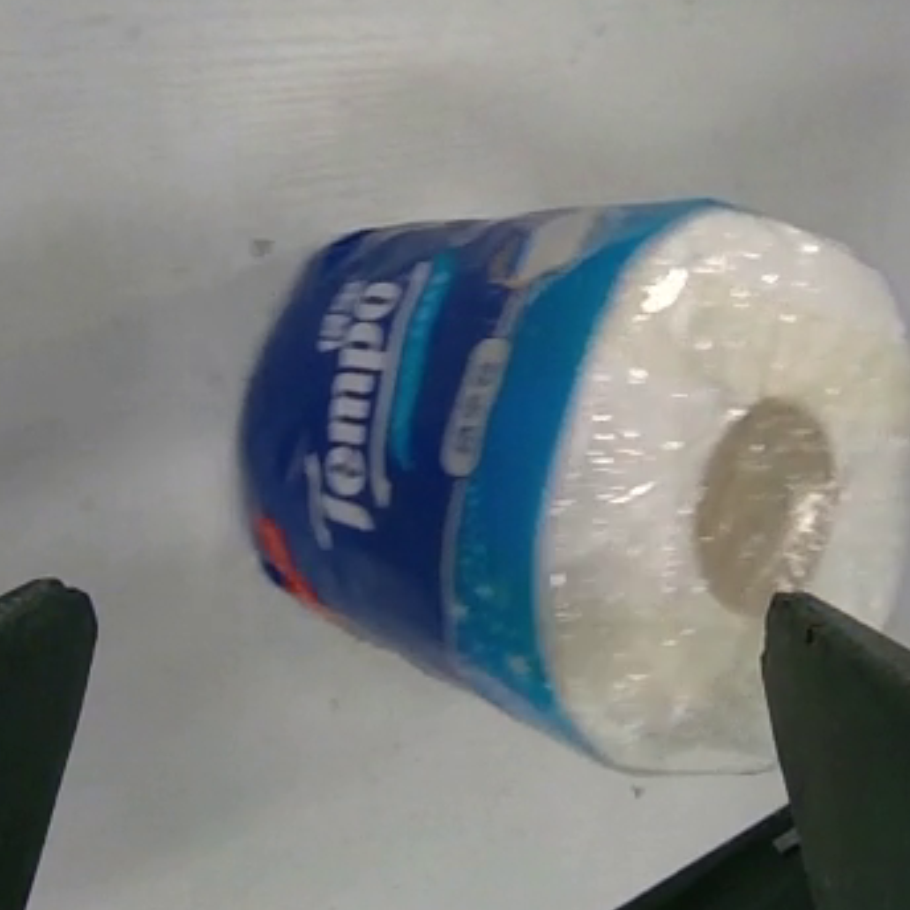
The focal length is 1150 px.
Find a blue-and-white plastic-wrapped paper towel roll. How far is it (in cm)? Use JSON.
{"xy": [578, 427], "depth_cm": 17.9}
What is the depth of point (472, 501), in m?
0.192
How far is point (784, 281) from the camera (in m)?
0.200
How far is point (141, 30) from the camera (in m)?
0.238
